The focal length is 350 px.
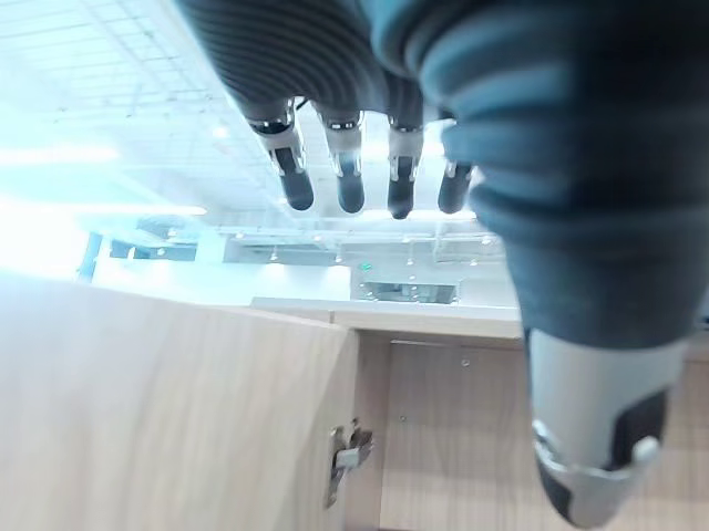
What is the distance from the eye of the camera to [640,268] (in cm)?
5.6

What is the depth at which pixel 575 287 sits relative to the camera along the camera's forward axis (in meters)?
0.060

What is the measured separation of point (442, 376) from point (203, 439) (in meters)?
0.438

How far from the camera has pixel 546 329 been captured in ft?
0.222

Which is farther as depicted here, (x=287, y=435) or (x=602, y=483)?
(x=287, y=435)

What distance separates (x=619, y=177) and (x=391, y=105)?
2.79 inches

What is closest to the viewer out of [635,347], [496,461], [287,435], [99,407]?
[635,347]

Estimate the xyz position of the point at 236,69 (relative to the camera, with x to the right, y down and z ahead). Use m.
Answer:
(-0.031, -0.054, 0.087)

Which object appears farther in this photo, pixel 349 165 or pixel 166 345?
pixel 349 165

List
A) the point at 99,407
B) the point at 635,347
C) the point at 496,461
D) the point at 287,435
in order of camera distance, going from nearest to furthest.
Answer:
the point at 635,347, the point at 99,407, the point at 287,435, the point at 496,461

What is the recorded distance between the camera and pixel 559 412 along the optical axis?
0.236 ft

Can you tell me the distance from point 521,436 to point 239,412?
464 millimetres

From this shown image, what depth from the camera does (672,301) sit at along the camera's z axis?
5.7 cm

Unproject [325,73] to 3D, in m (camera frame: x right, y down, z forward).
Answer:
(-0.009, -0.053, 0.087)

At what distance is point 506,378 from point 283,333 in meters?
0.430

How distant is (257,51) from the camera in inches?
3.18

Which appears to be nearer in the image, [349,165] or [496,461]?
[349,165]

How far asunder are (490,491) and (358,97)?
1.736 ft

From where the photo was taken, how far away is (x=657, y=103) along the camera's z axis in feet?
0.151

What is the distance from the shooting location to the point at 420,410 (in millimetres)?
506

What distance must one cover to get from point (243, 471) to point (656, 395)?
137 millimetres

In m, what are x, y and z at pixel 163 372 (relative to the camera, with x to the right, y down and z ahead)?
(-0.059, 0.026, 0.103)

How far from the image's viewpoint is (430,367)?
51.7cm
